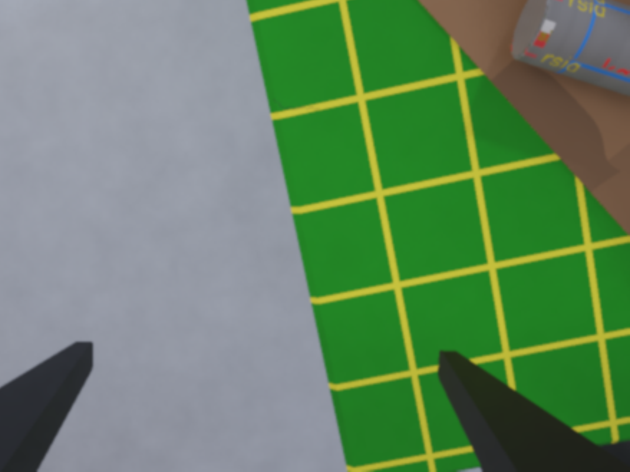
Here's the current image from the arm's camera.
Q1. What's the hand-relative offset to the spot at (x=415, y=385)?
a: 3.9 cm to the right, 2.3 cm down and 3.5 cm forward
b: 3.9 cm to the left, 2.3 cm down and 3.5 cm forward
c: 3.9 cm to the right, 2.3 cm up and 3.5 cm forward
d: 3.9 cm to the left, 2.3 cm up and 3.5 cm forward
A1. a

